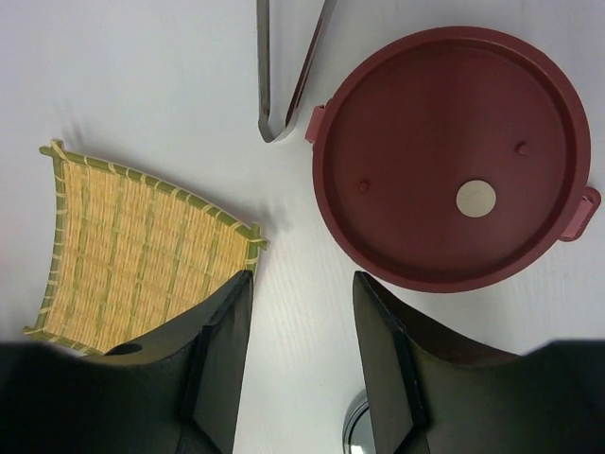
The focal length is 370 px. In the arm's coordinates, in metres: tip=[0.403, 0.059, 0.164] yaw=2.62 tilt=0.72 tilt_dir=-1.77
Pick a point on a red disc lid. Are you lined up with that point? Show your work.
Red disc lid: pixel (452, 147)
Where the gripper would land if lowered straight down: (340, 237)
Offset right in the image ≈ 0.063 m
Offset up in the image ≈ 0.053 m
Image right, in the arm's axes = (cos(yaw), sin(yaw)) = (cos(2.62), sin(2.62)) = (-0.867, 0.498)
Image up, in the arm's axes = (-sin(yaw), cos(yaw)) = (-0.498, -0.867)
Move = offset right × image right + offset up × image up = 0.063 × (-0.867, 0.498) + 0.053 × (-0.498, -0.867) = (-0.081, -0.015) m
New position = tip + move = (0.403, 0.059) + (-0.081, -0.015) = (0.322, 0.044) m
Distance to move = √((-0.081)² + (-0.015)²) = 0.082 m
Lined up (within 0.02 m)? 0.082 ≥ 0.02, so no
